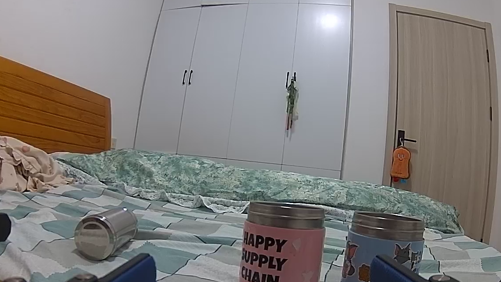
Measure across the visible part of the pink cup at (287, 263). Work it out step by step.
True size ≈ 7.7 cm
Edge pixels: (241, 259), (320, 266)
Size in pixels = √((320 − 241)² + (266 − 259)²) = 79 px
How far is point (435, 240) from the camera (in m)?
0.804
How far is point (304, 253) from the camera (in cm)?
29.4
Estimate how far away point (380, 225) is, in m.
0.297
